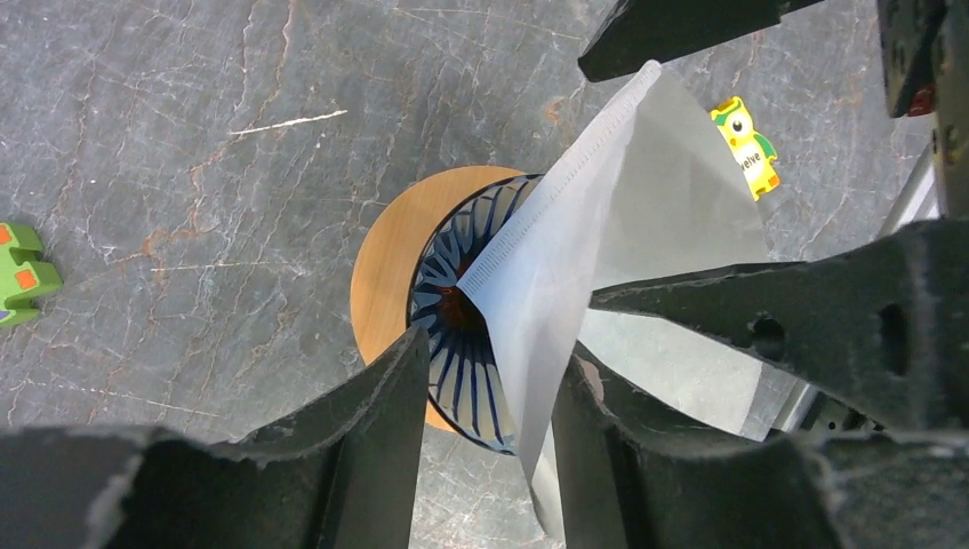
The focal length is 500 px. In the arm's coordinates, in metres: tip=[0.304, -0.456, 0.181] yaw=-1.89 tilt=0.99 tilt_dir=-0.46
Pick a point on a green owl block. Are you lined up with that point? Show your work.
Green owl block: pixel (29, 275)
Going straight down, the gripper lands at: (435, 329)
Offset right in the picture ≈ -0.208 m
Offset up in the picture ≈ 0.029 m
Picture right, in the arm's axes = (cos(yaw), sin(yaw)) = (cos(-1.89), sin(-1.89)) = (-0.314, -0.949)
Picture up, in the arm's axes = (-sin(yaw), cos(yaw)) = (0.949, -0.314)
Move = offset right × picture right + offset up × picture up = -0.208 × (-0.314, -0.949) + 0.029 × (0.949, -0.314) = (0.093, 0.188) m
Target = tip + move = (0.304, -0.456) + (0.093, 0.188) = (0.397, -0.268) m
Length of the move = √(0.093² + 0.188²) = 0.210 m
Lined up (within 0.02 m)? 0.210 ≥ 0.02, so no
